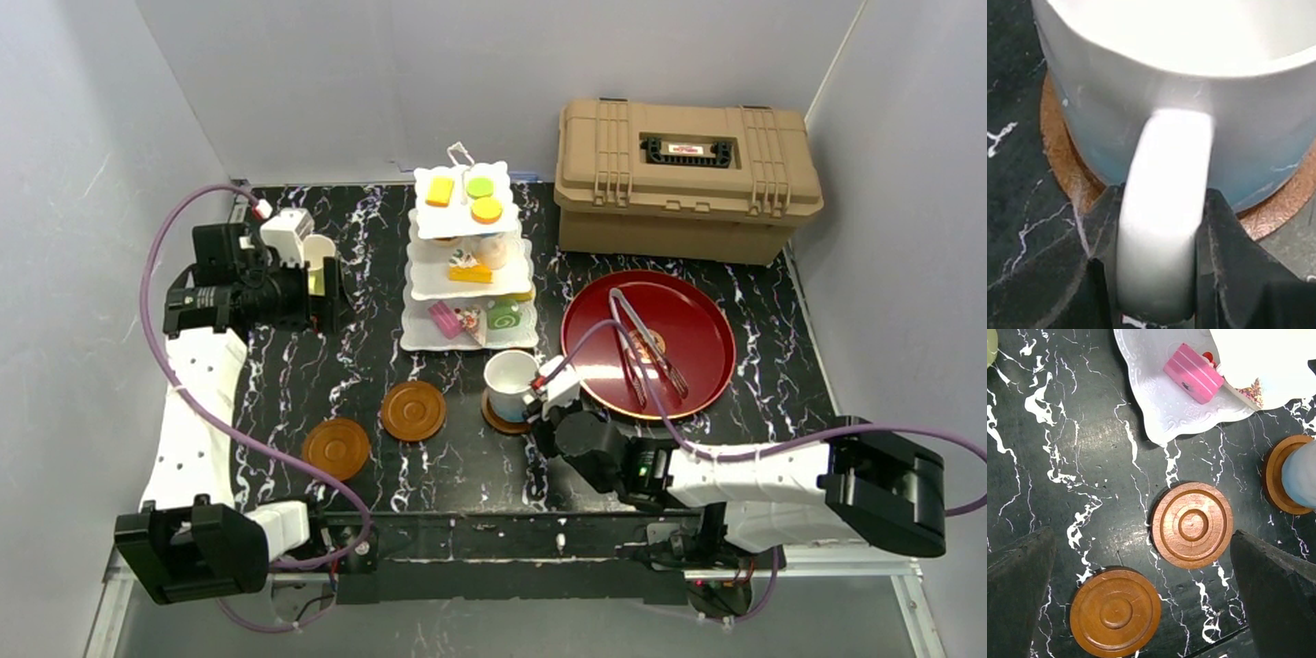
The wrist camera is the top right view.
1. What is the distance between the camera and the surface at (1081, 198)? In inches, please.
about 8.5 inches
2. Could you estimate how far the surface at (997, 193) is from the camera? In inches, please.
about 9.0 inches
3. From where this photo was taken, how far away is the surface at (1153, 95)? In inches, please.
about 4.9 inches
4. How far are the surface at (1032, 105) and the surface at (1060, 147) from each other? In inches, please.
about 1.0 inches
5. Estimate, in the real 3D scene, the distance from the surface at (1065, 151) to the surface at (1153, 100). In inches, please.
about 3.9 inches
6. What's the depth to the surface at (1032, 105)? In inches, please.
about 9.3 inches
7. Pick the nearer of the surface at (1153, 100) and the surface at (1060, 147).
the surface at (1153, 100)
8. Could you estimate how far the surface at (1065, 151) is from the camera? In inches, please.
about 8.6 inches
